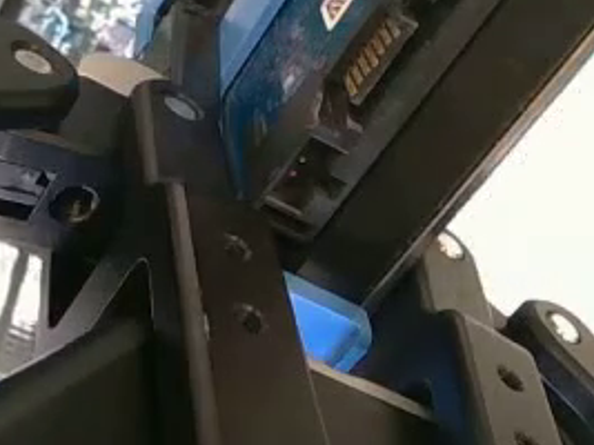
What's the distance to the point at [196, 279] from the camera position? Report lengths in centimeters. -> 8.7 cm
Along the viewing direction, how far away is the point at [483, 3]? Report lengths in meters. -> 0.102 m
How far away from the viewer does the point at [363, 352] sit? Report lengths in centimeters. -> 12.3 cm
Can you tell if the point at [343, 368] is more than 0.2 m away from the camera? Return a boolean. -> false
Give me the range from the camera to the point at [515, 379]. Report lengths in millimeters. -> 103 mm
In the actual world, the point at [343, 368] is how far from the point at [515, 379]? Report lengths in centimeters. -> 2.8 cm
